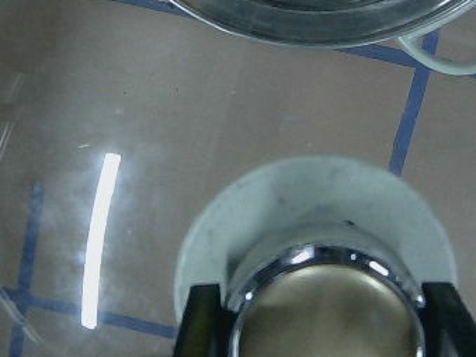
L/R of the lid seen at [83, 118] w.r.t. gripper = Left
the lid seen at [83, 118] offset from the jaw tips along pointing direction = 30 cm
